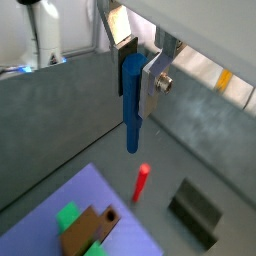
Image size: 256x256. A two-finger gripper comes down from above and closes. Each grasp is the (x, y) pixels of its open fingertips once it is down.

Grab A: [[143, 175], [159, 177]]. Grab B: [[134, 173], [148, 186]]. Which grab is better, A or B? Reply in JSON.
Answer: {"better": "B", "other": "finger_hits_object"}

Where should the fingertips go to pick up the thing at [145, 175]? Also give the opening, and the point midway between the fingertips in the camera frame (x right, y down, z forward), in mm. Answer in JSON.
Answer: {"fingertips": [[133, 174], [149, 184]], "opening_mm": 43, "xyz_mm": [41, 94, 393]}

